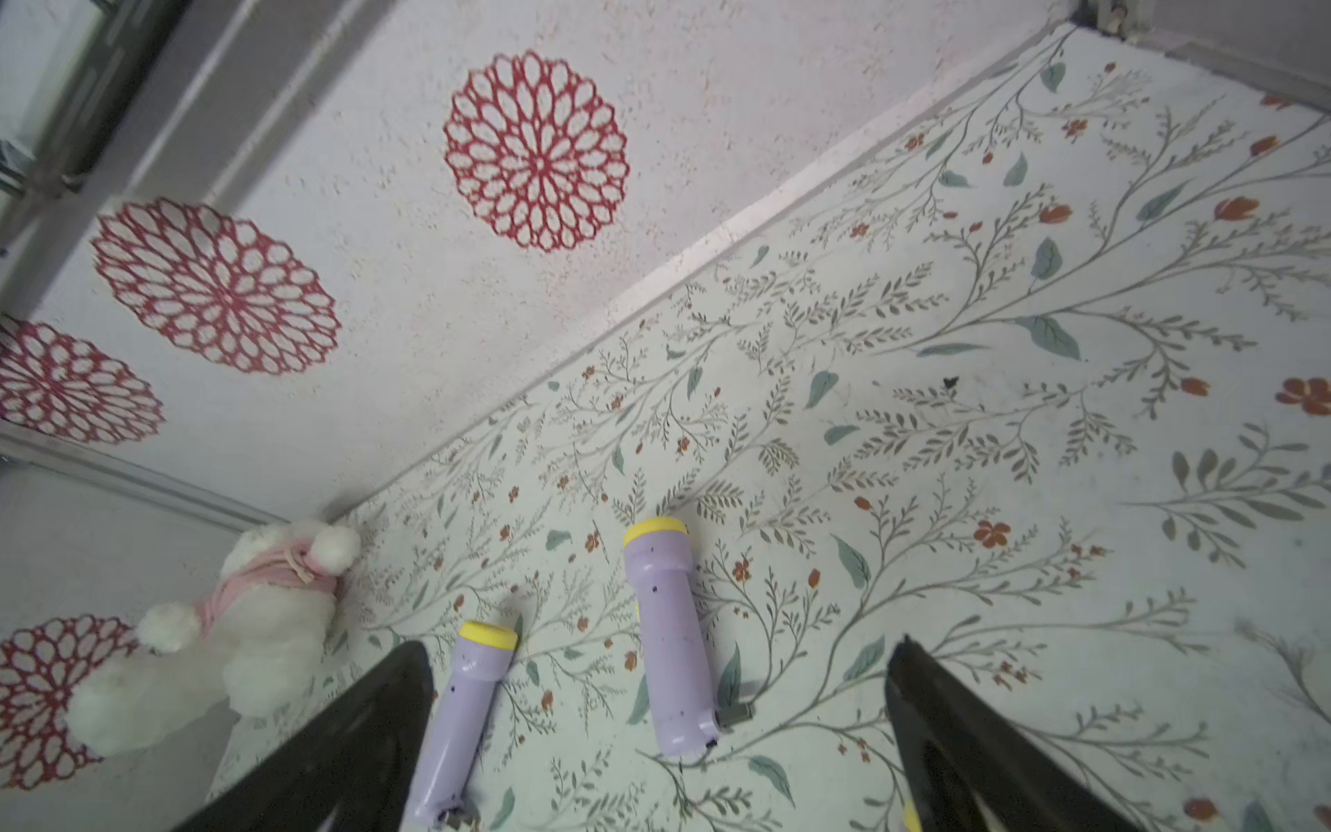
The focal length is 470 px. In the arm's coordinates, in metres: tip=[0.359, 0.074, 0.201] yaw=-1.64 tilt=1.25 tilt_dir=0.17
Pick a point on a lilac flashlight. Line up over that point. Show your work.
Lilac flashlight: pixel (482, 651)
Spot straight below the gripper: (907, 765)
Offset right in the picture ≈ -0.274 m
Offset up in the picture ≈ 0.076 m
Picture right, in the arm's axes = (cos(yaw), sin(yaw)) = (cos(-1.64), sin(-1.64)) = (-0.069, -0.998)
Picture up, in the arm's axes = (-sin(yaw), cos(yaw)) = (0.998, -0.069)
Move = offset right × picture right + offset up × picture up = -0.274 × (-0.069, -0.998) + 0.076 × (0.998, -0.069) = (0.095, 0.268) m
New position = tip + move = (0.359, 0.074) + (0.095, 0.268) = (0.454, 0.342) m
Length of the move = √(0.095² + 0.268²) = 0.284 m
Lined up before moving (within 0.02 m)? 0.284 ≥ 0.02, so no
